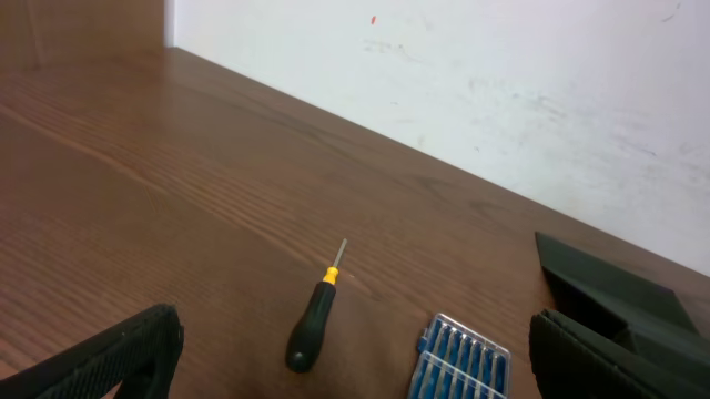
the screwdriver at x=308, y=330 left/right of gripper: Left.
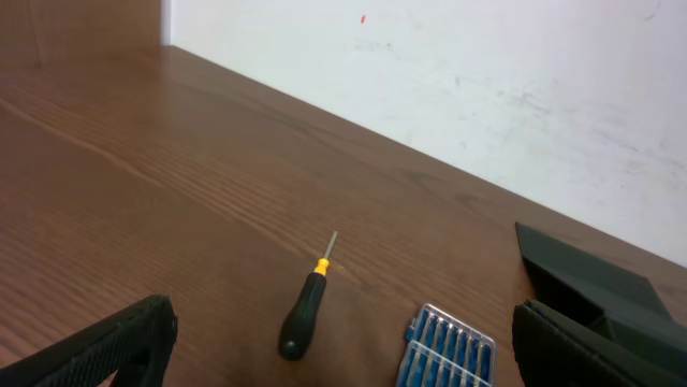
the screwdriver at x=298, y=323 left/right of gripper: Left.
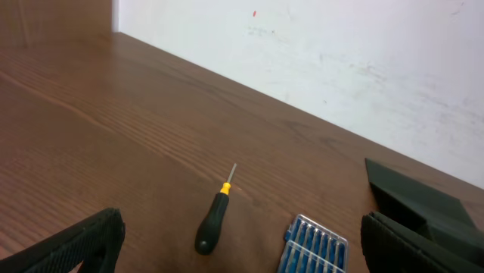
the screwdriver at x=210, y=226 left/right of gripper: Left.
